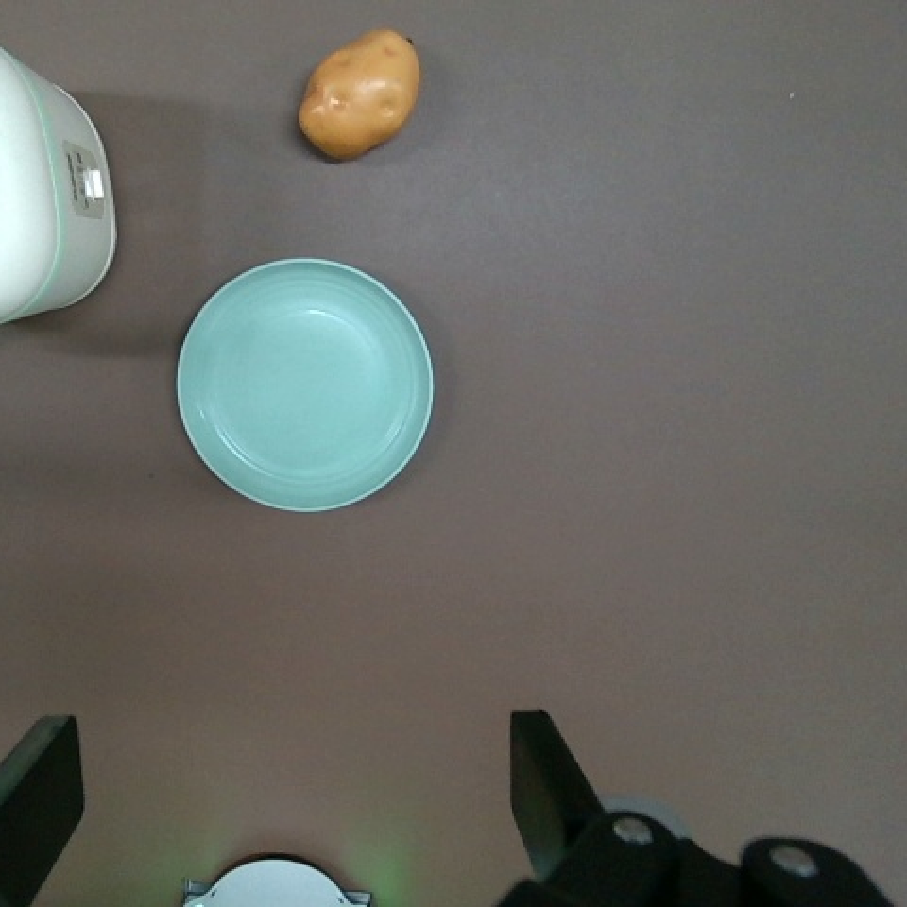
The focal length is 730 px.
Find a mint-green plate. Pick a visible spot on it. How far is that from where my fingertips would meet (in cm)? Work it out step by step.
Where the fingertips would meet: at (302, 705), depth ≈ 15.5 cm
Mint-green plate: at (305, 376), depth ≈ 57.6 cm
Forward = object depth − fingertip depth = 57.6 − 15.5 = 42.1 cm
Right of the fingertips ≈ -2.4 cm
Down from the fingertips ≈ -11.5 cm
Total distance = √(forward² + right² + down²) = √(42.1² + (-2.4)² + (-11.5)²) = 43.7 cm
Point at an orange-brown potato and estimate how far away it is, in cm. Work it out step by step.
Location: (363, 89)
Edge pixels: (301, 129), (418, 63)
Size in the image = √((418 − 301)² + (129 − 63)²) = 134 px
Real size ≈ 8.9 cm
Distance from the camera = focal length × real size ÷ size in the image = 730 × 8.9 ÷ 134 = 48.5 cm
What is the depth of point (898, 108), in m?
0.53
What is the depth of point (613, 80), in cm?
52.7
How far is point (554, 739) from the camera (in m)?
0.12
